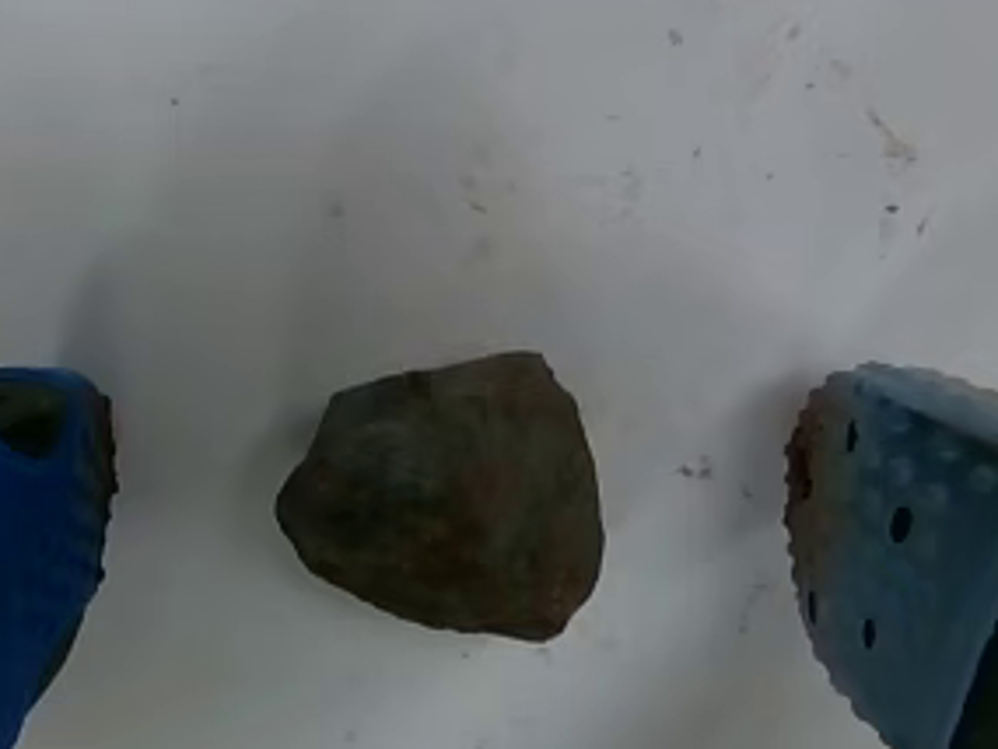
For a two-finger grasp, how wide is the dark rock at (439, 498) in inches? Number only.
1.0

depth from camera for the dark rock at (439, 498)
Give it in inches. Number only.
3.9

